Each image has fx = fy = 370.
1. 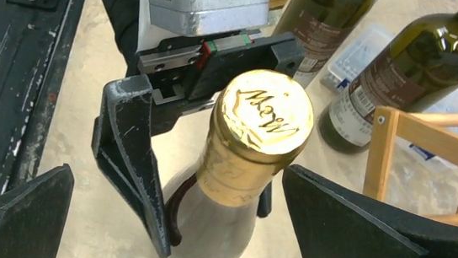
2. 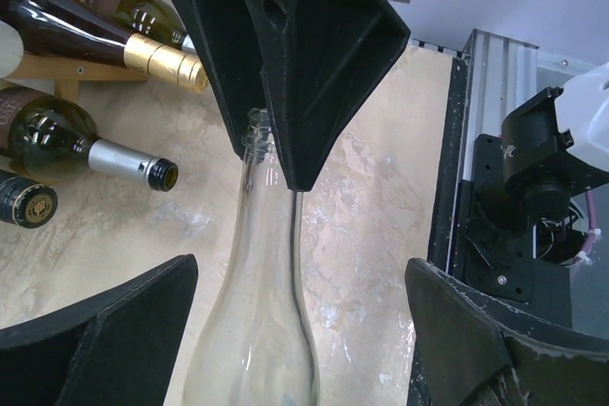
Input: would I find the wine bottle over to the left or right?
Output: left
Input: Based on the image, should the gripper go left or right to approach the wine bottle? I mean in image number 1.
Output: right
